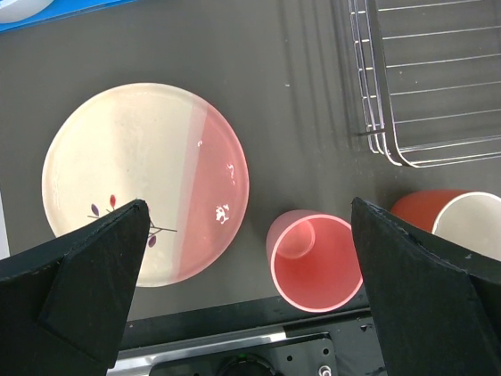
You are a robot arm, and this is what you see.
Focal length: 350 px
The dish rack located at x=439, y=14 and the cream-and-pink plate located at x=149, y=142 differ in distance from the gripper's fingertips, and the farther object is the dish rack.
Since the dish rack located at x=439, y=14 won't move, the cup must go to the right in the image to meet it.
Toward the cup, the cream-and-pink plate located at x=149, y=142 must move in the image in this vertical direction: down.
